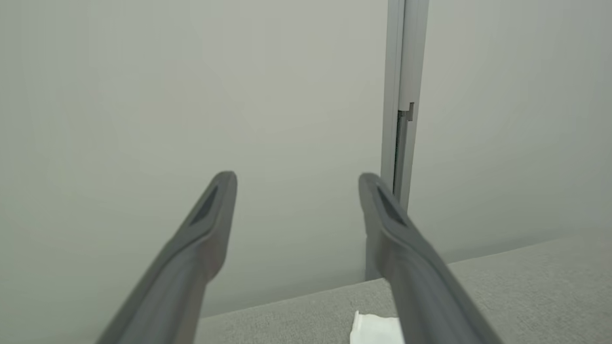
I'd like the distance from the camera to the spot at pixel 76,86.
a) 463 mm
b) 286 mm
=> a
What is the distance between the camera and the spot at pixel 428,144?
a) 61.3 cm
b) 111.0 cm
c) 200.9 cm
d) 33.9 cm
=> a
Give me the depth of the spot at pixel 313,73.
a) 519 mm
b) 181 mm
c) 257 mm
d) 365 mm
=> a
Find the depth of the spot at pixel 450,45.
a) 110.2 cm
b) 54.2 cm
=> b
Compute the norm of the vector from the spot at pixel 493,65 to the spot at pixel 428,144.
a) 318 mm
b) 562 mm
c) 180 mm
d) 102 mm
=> c
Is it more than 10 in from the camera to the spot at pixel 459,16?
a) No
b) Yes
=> b
